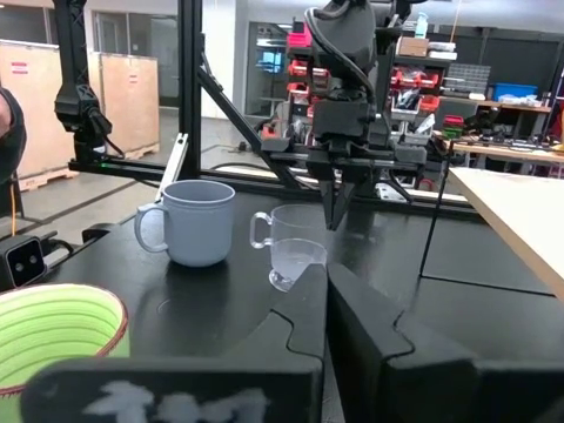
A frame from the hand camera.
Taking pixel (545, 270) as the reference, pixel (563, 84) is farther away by 128 inches.
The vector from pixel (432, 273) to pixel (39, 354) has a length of 17 inches.
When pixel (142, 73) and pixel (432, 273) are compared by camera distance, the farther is pixel (142, 73).
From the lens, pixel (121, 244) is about 20 inches away.
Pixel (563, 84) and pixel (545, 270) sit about 167 inches from each other.
